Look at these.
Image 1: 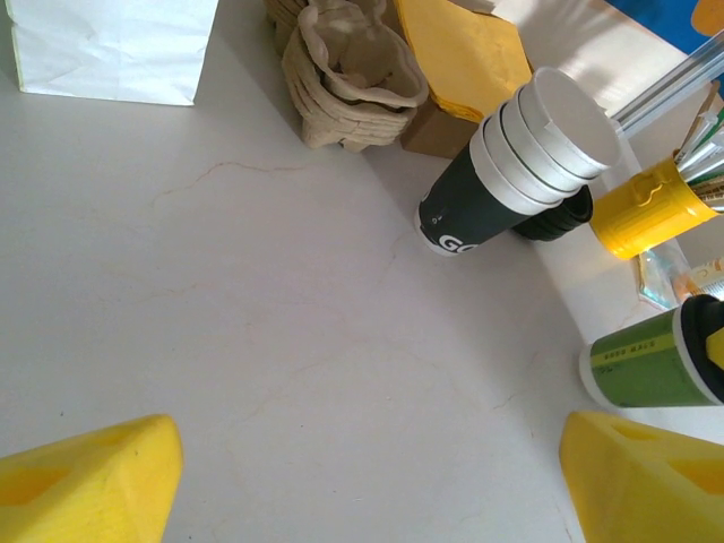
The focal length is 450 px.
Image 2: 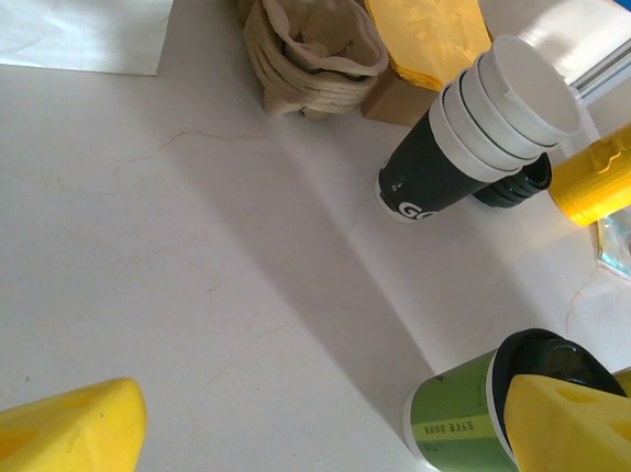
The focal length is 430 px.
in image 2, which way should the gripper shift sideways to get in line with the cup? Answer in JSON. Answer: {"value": "right"}
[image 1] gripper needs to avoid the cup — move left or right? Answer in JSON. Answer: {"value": "left"}
